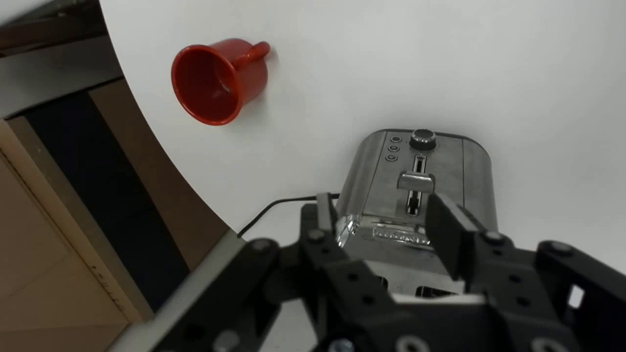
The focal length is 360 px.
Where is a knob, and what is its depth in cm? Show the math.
Pixel: (422, 142)
Edge pixels: (410, 139), (435, 139)
Size in the image = 435 - 410 = 25 px
True size ~ 2.6 cm
Depth = focal length * true size / size in the image = 360 * 2.6 / 25 = 37.4 cm
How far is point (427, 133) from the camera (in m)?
0.389
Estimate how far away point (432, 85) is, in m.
0.403
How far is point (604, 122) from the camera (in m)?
0.364
